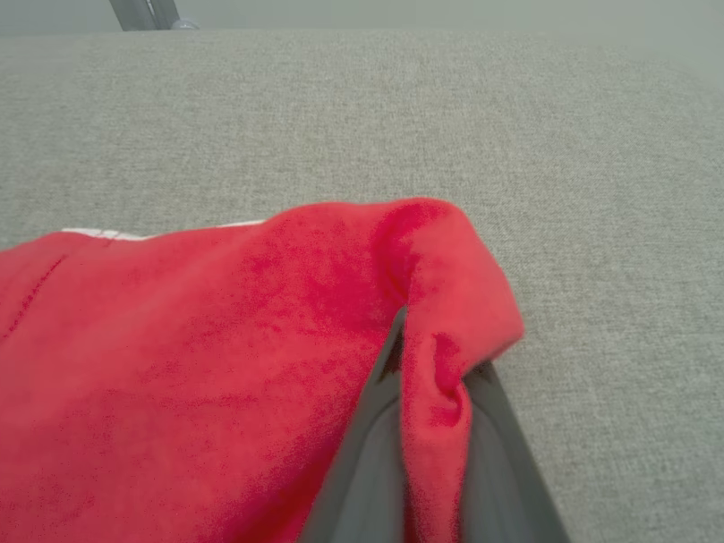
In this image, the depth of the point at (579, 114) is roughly 23 centimeters.
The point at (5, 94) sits 24 centimeters from the camera.
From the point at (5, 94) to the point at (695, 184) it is 35 centimeters.
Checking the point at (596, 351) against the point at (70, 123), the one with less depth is the point at (596, 351).
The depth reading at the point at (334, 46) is 28 centimeters.
